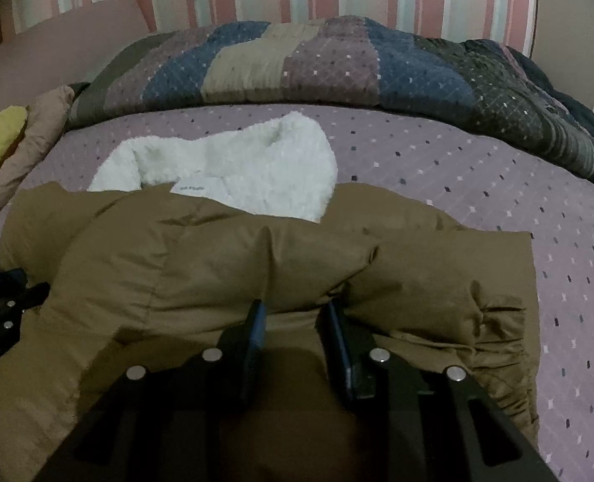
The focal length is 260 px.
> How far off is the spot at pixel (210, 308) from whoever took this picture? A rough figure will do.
5 inches.
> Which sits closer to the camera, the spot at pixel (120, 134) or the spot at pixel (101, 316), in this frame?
The spot at pixel (101, 316).
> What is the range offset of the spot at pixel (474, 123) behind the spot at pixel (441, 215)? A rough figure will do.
6 inches.
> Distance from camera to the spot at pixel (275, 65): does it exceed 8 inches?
Yes.
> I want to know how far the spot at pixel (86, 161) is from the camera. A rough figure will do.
13 inches.
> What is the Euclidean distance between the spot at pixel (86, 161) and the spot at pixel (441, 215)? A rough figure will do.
21 inches.
